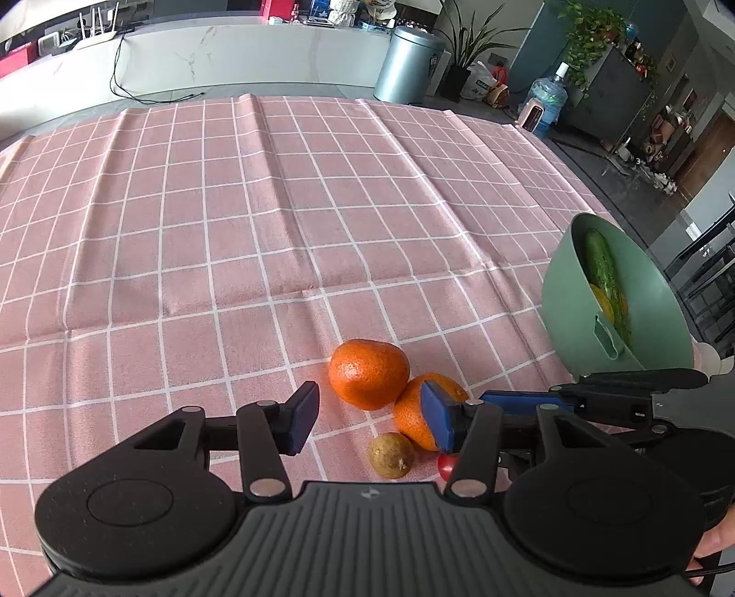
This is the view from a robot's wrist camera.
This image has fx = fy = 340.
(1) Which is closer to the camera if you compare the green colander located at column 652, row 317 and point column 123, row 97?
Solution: the green colander located at column 652, row 317
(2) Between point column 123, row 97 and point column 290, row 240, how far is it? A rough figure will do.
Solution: 152 centimeters
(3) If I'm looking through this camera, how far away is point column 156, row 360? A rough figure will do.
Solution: 18 centimeters
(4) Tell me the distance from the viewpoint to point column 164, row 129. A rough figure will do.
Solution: 31 centimeters
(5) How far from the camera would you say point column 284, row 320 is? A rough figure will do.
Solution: 22 centimeters
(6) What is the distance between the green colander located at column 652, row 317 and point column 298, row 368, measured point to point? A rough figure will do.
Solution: 38 centimeters
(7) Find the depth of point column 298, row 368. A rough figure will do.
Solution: 21 centimeters
